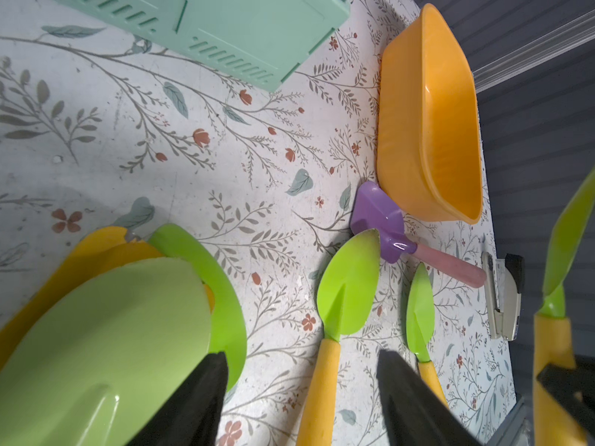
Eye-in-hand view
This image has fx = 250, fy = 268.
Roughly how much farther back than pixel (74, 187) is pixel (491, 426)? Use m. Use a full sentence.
Pixel (491, 426) is farther from the camera than pixel (74, 187) by 0.288 m.
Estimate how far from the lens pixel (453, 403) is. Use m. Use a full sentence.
Pixel (453, 403) sits 0.349 m from the camera.
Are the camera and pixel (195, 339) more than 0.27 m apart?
no
